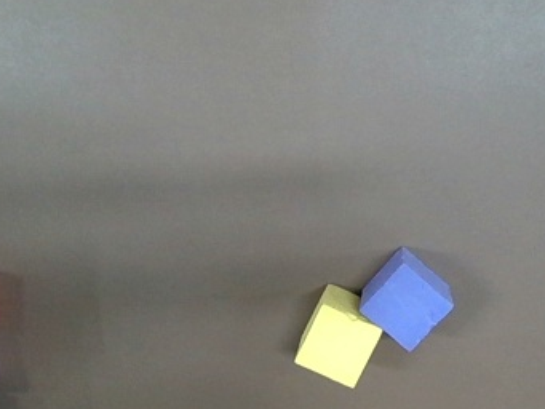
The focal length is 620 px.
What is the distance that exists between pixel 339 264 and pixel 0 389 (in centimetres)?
38.3

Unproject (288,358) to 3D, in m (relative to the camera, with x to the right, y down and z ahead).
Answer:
(0.017, 0.152, 0.615)

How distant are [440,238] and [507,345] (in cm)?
12.6

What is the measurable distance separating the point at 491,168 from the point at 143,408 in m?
0.424

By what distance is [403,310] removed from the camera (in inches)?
20.70

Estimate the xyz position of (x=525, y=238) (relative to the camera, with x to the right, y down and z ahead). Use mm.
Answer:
(234, 32, 547)

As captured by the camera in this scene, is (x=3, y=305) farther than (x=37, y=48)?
Yes

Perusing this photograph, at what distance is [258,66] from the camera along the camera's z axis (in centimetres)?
56.6

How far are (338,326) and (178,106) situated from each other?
0.249 meters

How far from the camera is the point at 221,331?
0.623 meters

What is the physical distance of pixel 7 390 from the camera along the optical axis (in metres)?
0.684

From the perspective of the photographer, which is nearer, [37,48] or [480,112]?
[480,112]

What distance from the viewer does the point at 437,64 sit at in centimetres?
53.4

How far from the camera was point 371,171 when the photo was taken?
56.4cm

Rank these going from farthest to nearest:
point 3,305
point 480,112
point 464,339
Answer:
point 3,305 > point 464,339 > point 480,112

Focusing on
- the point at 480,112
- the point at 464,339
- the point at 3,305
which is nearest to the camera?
the point at 480,112

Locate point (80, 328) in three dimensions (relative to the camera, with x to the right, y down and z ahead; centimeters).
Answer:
(-19.0, 12.5, 65.2)

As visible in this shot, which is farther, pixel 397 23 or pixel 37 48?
pixel 37 48

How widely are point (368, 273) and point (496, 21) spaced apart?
0.256 metres

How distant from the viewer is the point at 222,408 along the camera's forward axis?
0.638 metres

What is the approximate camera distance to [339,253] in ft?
1.917

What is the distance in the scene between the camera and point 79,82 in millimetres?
603

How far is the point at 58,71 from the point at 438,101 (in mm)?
352
